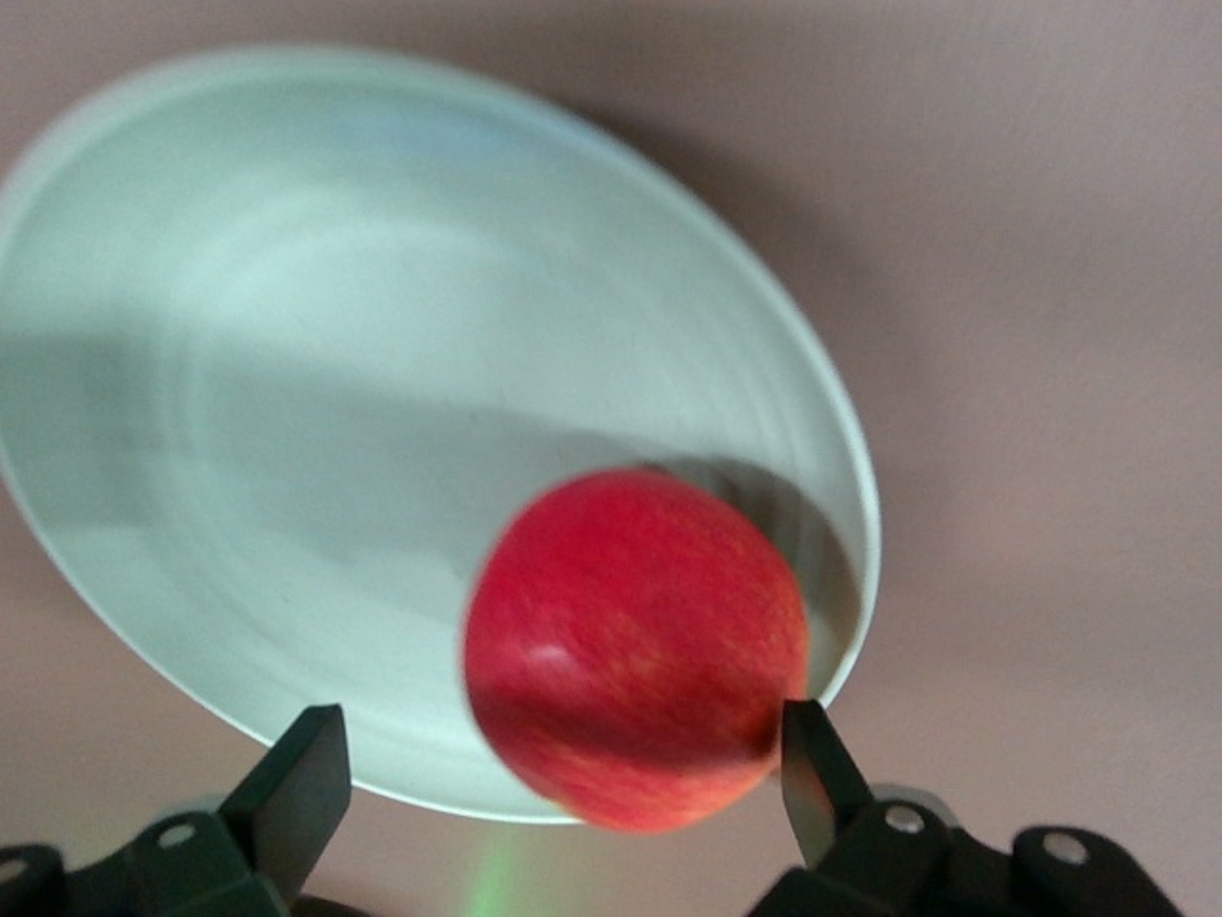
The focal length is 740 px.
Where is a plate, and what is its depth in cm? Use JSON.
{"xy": [337, 297], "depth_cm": 17.1}
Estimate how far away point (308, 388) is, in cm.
18.7
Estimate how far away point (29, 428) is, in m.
0.19
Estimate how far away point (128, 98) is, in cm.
13.6
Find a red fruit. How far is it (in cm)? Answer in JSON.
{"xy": [634, 650], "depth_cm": 13.4}
